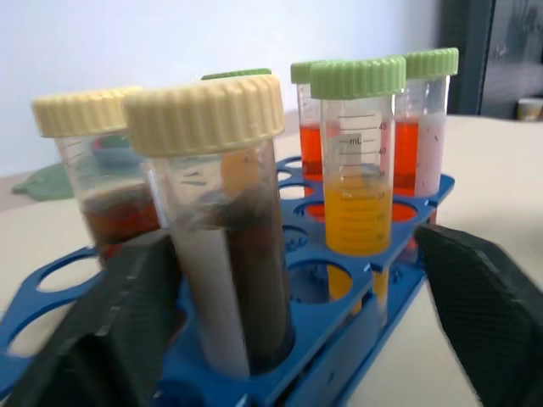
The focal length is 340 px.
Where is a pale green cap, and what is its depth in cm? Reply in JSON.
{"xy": [368, 78], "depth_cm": 10.7}
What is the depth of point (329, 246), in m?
0.147
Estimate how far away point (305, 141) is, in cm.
22.3
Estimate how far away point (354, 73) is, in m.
0.107
